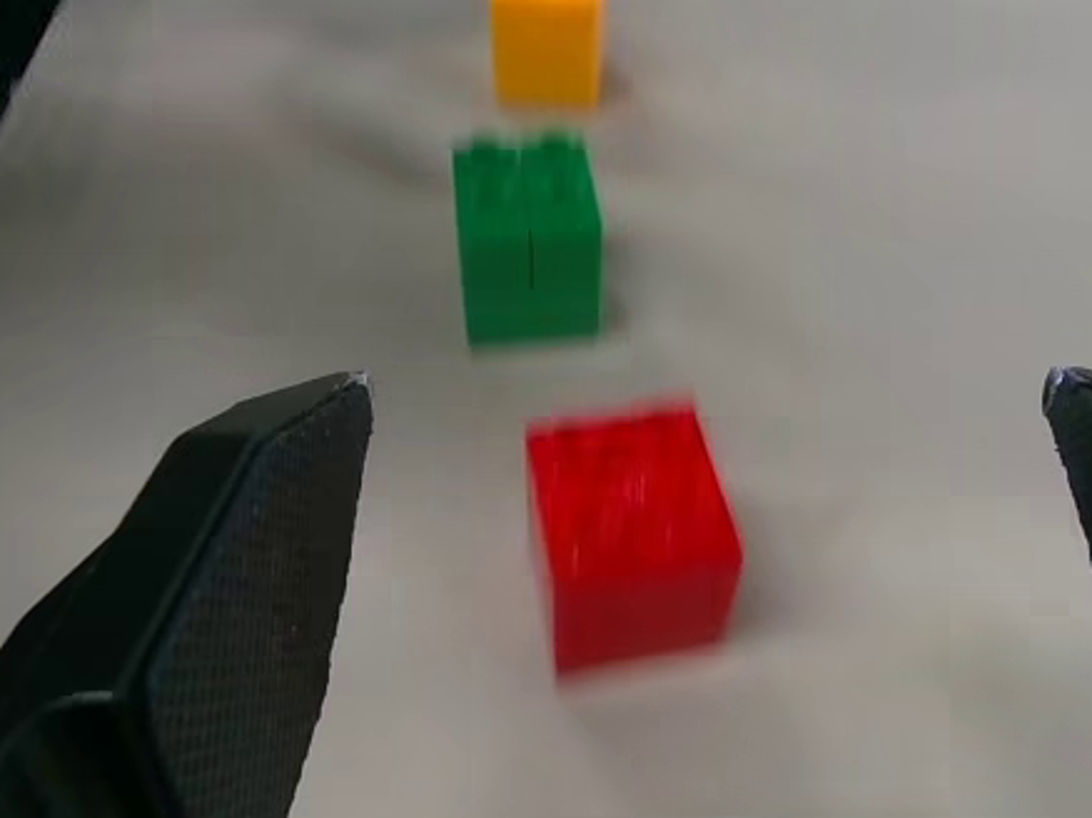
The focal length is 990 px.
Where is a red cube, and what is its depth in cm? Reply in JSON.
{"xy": [639, 534], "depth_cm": 14.9}
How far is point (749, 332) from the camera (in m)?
0.23
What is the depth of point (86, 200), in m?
0.25
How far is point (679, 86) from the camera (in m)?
0.30
